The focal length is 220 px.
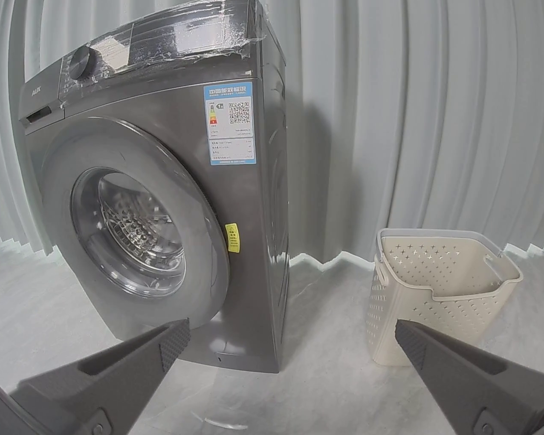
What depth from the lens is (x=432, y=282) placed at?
643 millimetres

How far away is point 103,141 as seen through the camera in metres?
0.327

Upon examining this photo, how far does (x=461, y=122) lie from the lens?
66.3 cm

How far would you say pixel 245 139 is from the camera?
0.290 m

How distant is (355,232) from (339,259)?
0.548 ft

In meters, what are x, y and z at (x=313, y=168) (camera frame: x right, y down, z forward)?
(0.163, -0.194, 0.850)

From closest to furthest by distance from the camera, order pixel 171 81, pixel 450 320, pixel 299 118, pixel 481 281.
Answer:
pixel 171 81 < pixel 450 320 < pixel 481 281 < pixel 299 118

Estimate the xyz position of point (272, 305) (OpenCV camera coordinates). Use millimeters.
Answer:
(0, 177, 430)

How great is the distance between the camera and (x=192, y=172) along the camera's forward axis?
1.066 ft

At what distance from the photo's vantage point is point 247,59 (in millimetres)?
242

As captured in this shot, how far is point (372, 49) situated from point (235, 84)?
2.280ft

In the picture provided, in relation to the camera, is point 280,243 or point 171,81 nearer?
point 171,81

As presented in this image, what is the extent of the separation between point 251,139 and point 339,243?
82.4 cm

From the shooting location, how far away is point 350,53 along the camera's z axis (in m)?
0.649

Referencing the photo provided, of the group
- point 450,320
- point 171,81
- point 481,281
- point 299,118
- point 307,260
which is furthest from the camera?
point 307,260

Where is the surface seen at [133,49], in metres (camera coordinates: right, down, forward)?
(-0.207, -0.243, 0.244)

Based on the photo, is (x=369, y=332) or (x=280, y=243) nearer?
(x=280, y=243)

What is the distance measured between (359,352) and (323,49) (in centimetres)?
102.8

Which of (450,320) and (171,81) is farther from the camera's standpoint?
(450,320)

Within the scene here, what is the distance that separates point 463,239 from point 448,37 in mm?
767

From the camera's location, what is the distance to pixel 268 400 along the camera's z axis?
1.649 ft

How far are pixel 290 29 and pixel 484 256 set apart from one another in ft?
3.280

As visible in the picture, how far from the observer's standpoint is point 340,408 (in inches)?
18.07
